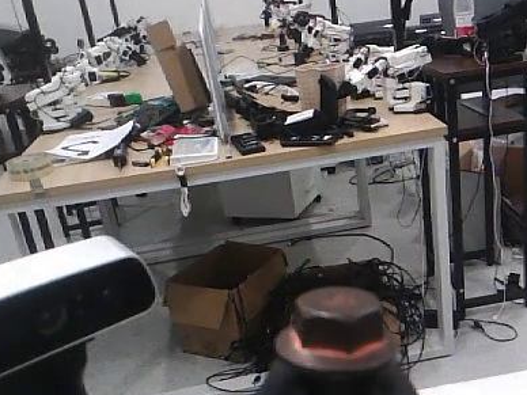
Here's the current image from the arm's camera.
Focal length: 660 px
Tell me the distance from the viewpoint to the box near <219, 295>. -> approx. 2.070 m
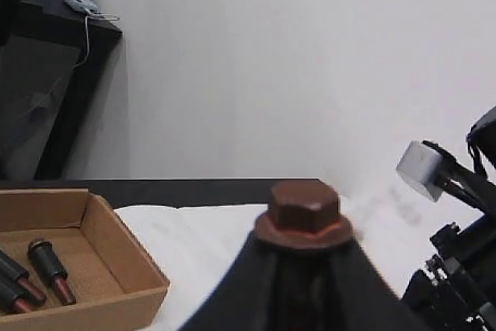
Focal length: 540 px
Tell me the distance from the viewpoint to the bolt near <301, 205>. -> approx. 0.098 m
